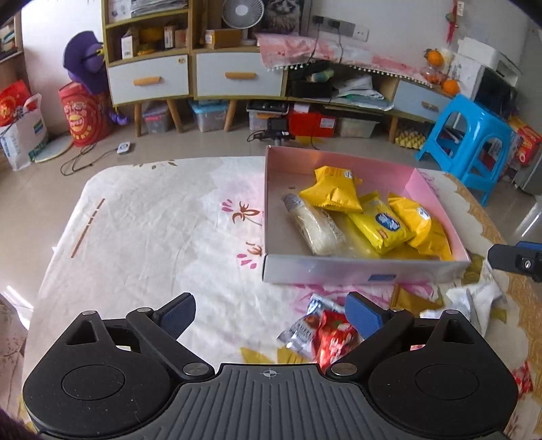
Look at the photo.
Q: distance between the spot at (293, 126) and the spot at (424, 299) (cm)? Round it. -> 102 centimetres
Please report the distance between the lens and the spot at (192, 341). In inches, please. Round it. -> 8 inches
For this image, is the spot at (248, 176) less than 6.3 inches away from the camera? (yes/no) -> no
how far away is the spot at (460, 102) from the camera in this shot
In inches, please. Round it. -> 31 inches
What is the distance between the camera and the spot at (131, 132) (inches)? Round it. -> 42 inches
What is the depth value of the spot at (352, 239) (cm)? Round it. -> 30 centimetres
